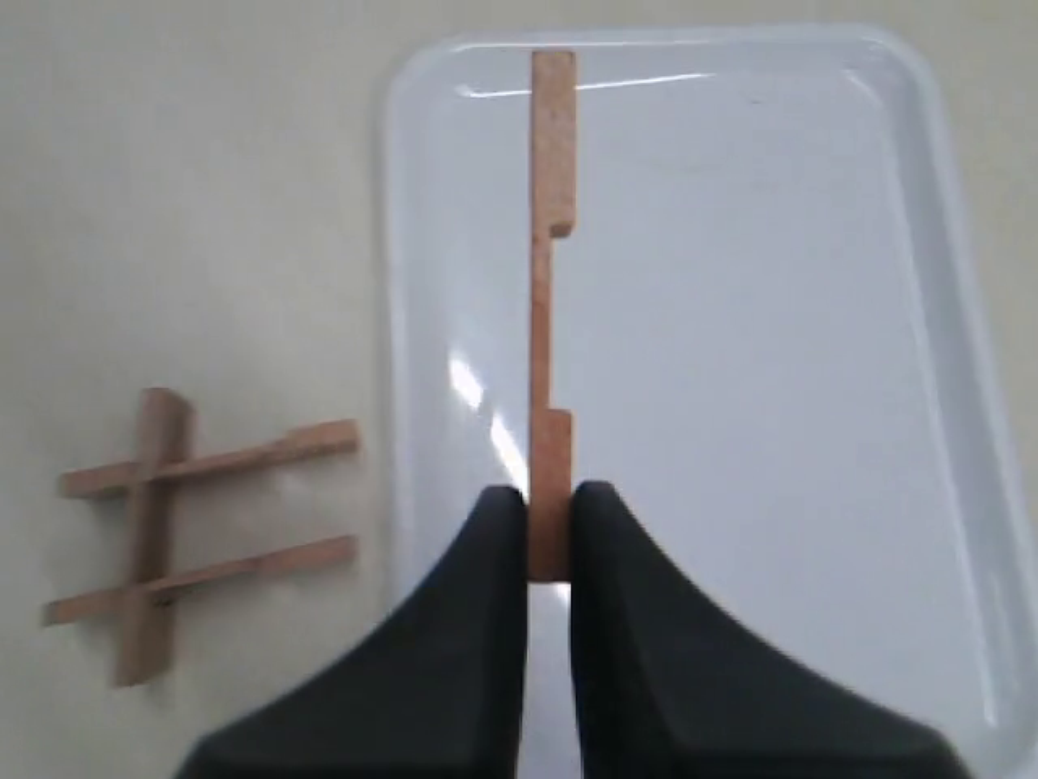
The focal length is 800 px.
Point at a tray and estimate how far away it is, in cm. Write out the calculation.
Location: (772, 344)
Edges: (392, 412), (999, 399)
Size in pixels = √((999 − 392)² + (412 − 399)²) = 607 px
True size ≈ 20.1 cm
Distance = focal length × true size / size in pixels = 800 × 20.1 / 607 = 26.5 cm
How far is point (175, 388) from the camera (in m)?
0.240
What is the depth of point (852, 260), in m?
0.280
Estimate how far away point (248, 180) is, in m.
0.257
